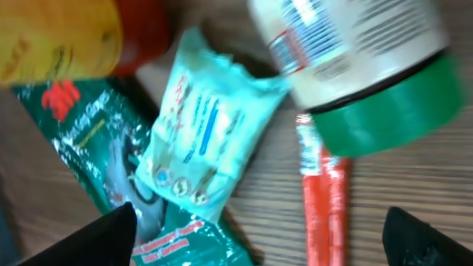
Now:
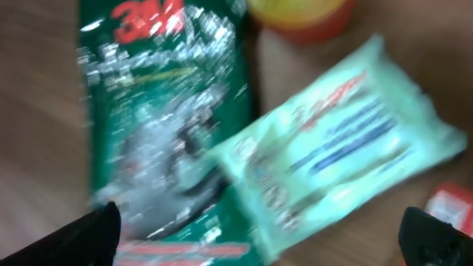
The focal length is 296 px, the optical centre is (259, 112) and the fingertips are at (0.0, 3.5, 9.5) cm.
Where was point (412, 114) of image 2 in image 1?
[233, 84]
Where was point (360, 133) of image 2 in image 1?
[206, 118]
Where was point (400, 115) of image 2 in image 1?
[219, 93]
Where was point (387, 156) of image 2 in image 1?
[230, 126]
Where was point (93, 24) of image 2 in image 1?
[40, 117]
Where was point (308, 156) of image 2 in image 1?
[191, 148]
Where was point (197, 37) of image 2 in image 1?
[92, 96]
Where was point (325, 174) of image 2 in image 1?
[208, 155]
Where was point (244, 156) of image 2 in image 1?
[148, 171]
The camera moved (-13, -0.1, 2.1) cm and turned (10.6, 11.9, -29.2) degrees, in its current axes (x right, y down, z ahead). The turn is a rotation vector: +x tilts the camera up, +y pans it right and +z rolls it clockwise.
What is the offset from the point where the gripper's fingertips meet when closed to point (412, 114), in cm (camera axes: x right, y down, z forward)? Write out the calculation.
Match in image 1: (233, 84)
Lens distortion: small
Without the rotation = (233, 84) rotated by (-10.6, -11.9, 29.2) degrees = (176, 111)
Parallax in x = 176 - 412 = -236 px
Pixels from centre = 176 - 259 = -83 px
Depth = (focal length * move right - pixels from centre * move ahead) / parallax = (296 * (-13) - (-83) * 2.1) / (-236) = (-3848 - (-174.3)) / (-236) = -3673.7 / (-236) = 15.6 cm
Right of the camera = (x - centre x) * depth / focal length = (412 - 259) * 15.6 / 296 = 8.1 cm
Down from the camera = (y - centre y) * depth / focal length = (114 - 112) * 15.6 / 296 = 0.1 cm
From the fingertips = (right, down, depth) - fingertips = (8.1, 0.1, 15.6) - (0.0, 3.5, 9.5) = (8.1, -3.4, 6.1) cm
Is that point where the fingertips would close? no
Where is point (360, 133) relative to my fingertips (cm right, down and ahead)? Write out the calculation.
Match in image 1: (206, 118)
Lens distortion: small
Without the rotation = (206, 118) rotated by (-10.6, -11.9, 29.2) degrees = (130, 128)
Parallax in x = 130 - 360 = -230 px
Pixels from centre = 130 - 259 = -129 px
Depth = (focal length * move right - pixels from centre * move ahead) / parallax = (296 * (-13) - (-129) * 2.1) / (-230) = (-3848 - (-270.9)) / (-230) = -3577.1 / (-230) = 15.6 cm
Right of the camera = (x - centre x) * depth / focal length = (360 - 259) * 15.6 / 296 = 5.3 cm
Down from the camera = (y - centre y) * depth / focal length = (133 - 112) * 15.6 / 296 = 1.1 cm
From the fingertips = (right, down, depth) - fingertips = (5.3, 1.1, 15.6) - (0.0, 3.5, 9.5) = (5.3, -2.4, 6.1) cm
Is that point where the fingertips would close? no
